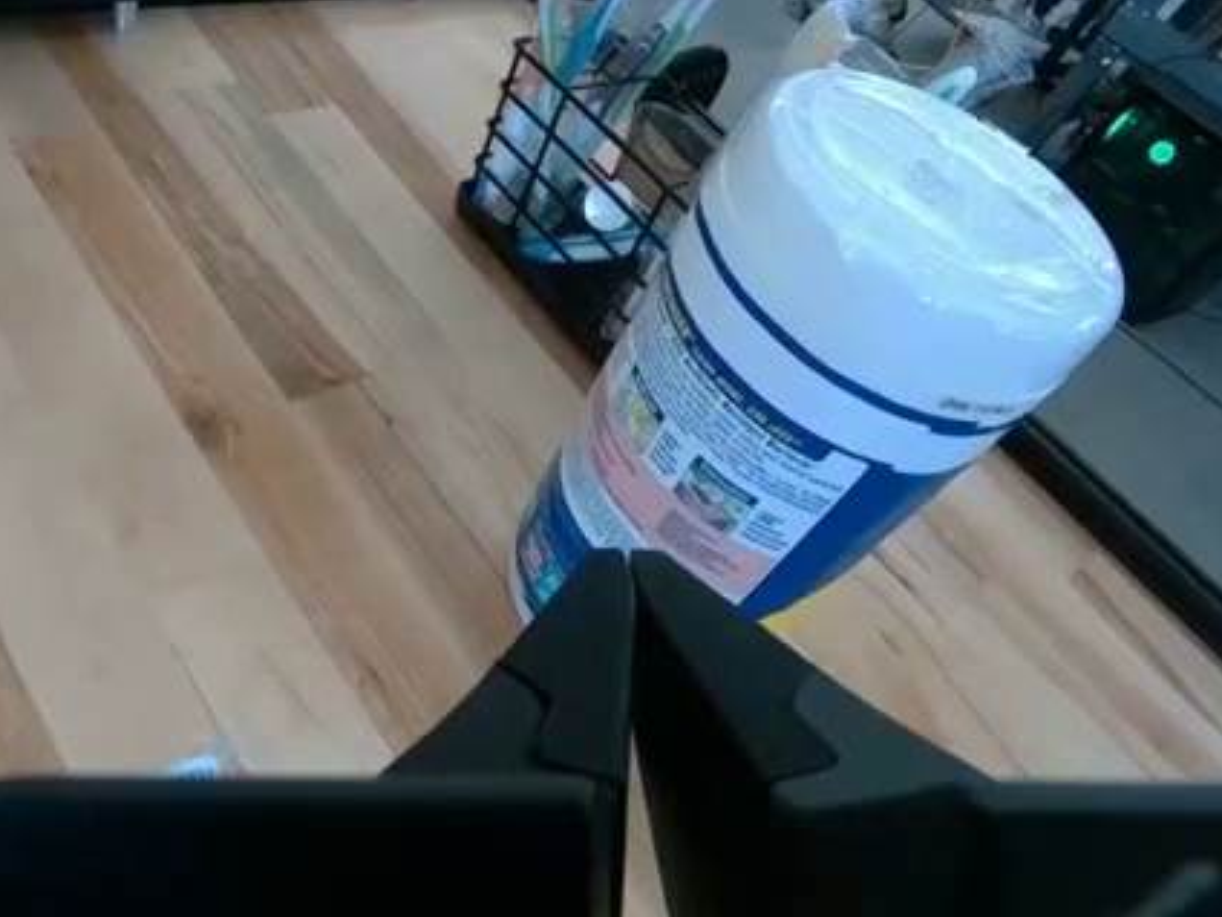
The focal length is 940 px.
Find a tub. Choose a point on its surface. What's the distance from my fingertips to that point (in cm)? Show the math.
Where the fingertips would meet: at (630, 586), depth ≈ 10.9 cm
Tub: at (828, 338), depth ≈ 21.9 cm
Forward = object depth - fingertip depth = 21.9 - 10.9 = 11.0 cm
Right of the fingertips ≈ 5.7 cm
Down from the fingertips ≈ -3.9 cm
Total distance = √(forward² + right² + down²) = √(11.0² + 5.7² + (-3.9)²) = 13.0 cm
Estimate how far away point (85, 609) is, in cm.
30.9
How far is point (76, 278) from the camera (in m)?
0.40
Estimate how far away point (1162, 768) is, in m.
0.43
